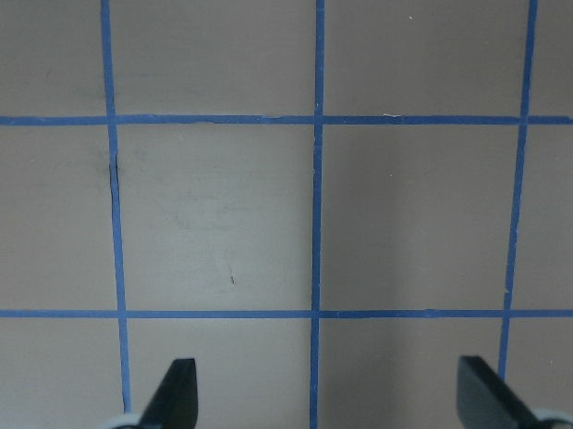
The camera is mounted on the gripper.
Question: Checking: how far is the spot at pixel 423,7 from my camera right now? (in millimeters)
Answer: 477 mm

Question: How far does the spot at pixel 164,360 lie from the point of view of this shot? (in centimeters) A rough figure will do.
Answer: 54 cm

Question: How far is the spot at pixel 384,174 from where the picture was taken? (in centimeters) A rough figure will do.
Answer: 51 cm

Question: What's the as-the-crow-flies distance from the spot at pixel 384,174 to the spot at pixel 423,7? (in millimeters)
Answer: 192 mm

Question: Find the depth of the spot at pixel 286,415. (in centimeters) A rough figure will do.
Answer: 56 cm

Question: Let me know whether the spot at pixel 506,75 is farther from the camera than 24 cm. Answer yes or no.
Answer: yes

